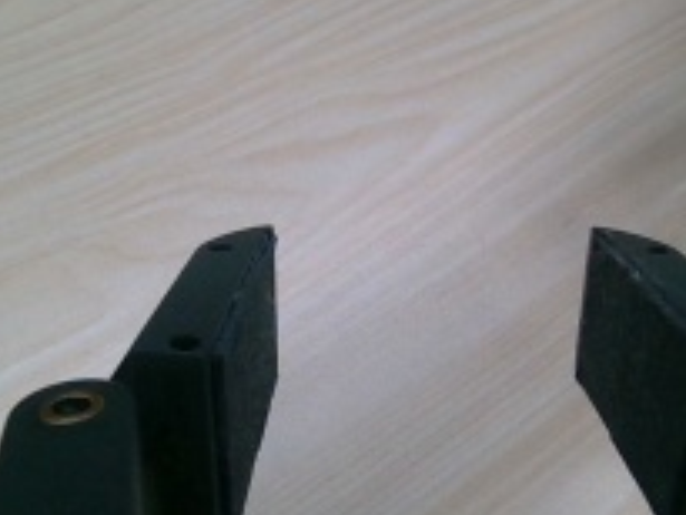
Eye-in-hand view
[INFO] measured depth of the spot at pixel (346, 78) (mm): 263
[INFO] viewer distance to the spot at pixel (165, 503) (mm): 84
[INFO] measured distance the spot at pixel (125, 95) to the spot at pixel (165, 503) (mm): 196
[INFO] real distance the spot at pixel (11, 396) to the spot at pixel (225, 98) (mm): 120
[INFO] farther one between the spot at pixel (15, 499) and the spot at pixel (225, 98): spot at pixel (225, 98)
